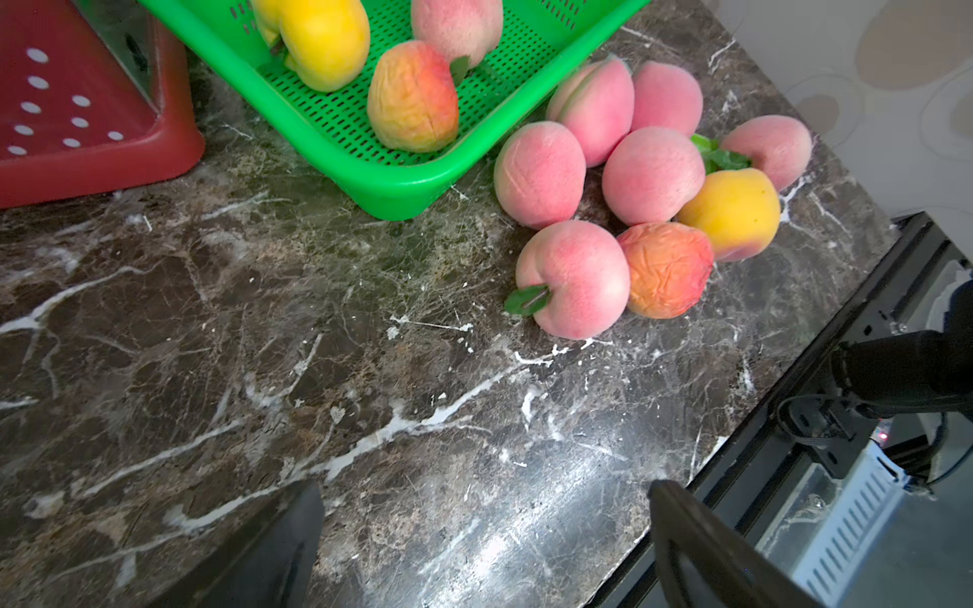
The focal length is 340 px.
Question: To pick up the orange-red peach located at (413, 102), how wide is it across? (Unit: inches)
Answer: roughly 2.6 inches

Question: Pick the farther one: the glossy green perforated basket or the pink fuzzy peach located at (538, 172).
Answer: The pink fuzzy peach.

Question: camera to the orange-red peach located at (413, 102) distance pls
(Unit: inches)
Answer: I'd estimate 9.7 inches.

